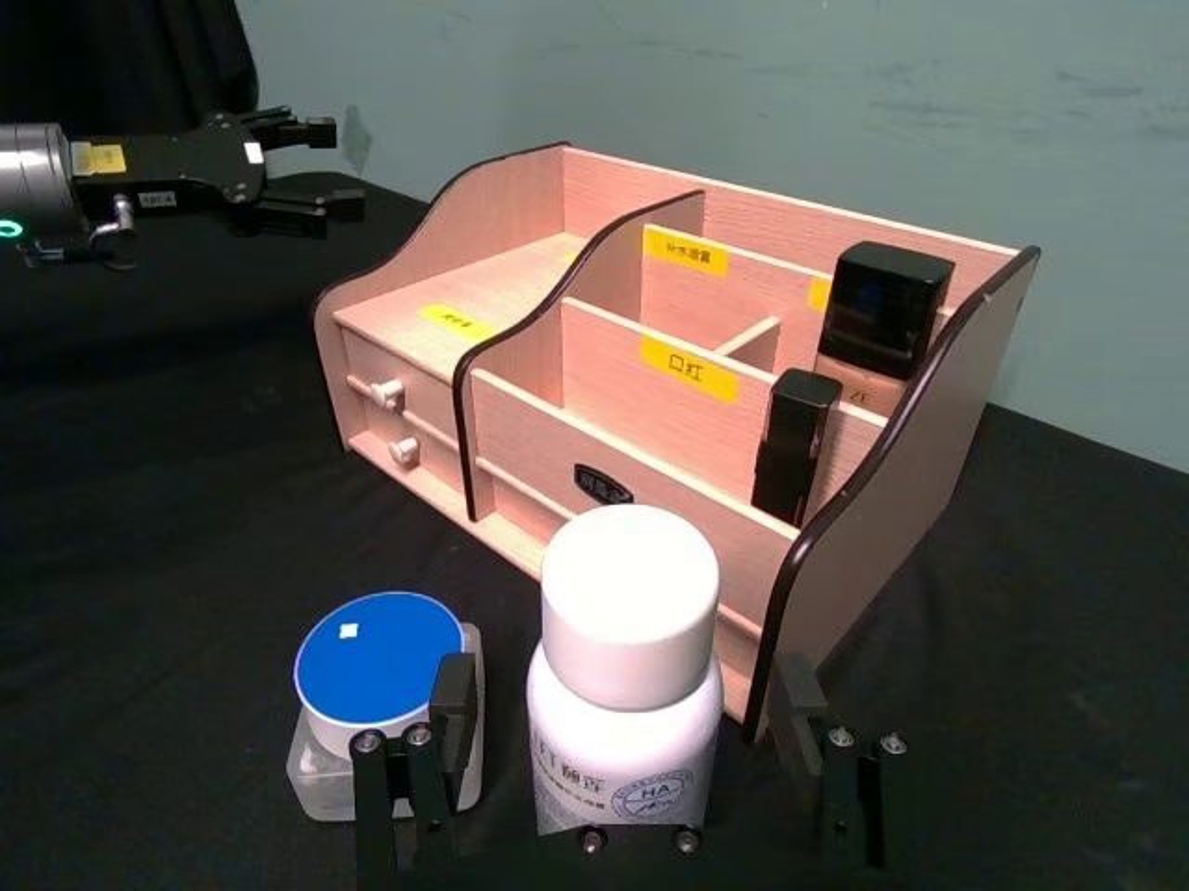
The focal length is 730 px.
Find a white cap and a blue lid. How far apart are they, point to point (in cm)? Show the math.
White cap: pixel (628, 574), depth ≈ 14.0 cm
Blue lid: pixel (365, 669), depth ≈ 22.9 cm
Difference in the image plane ≈ 9.0 cm
Depth difference = 22.9 - 14.0 = 8.9 cm
Straight-line distance = √(difference in the image plane² + depth difference²) = √(9.0² + 8.9²) = 12.7 cm
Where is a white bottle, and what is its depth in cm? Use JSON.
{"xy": [625, 678], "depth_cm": 13.7}
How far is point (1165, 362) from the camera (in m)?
0.398
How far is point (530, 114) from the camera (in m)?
0.647
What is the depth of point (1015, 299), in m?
0.297
